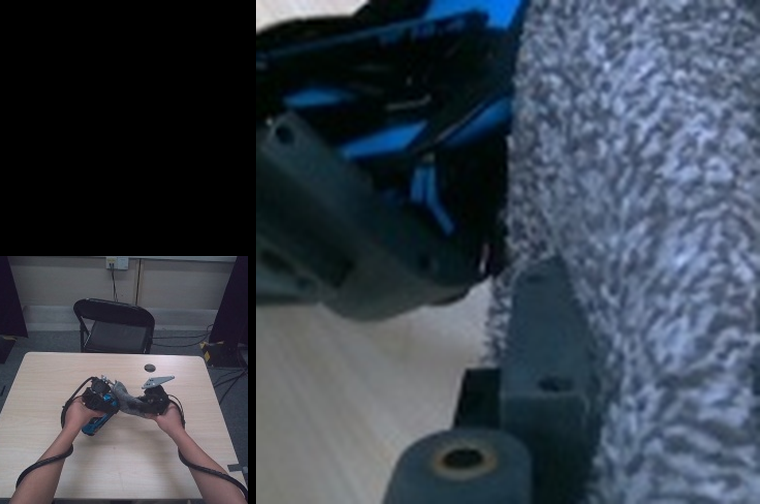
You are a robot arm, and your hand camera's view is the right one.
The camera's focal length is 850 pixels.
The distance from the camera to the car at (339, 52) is 148 mm.
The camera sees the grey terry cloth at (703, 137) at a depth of 86 mm.
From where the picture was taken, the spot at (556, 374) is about 78 mm away.
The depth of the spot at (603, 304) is 85 mm.
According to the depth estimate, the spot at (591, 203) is 90 mm from the camera.
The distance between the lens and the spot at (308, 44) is 151 mm.
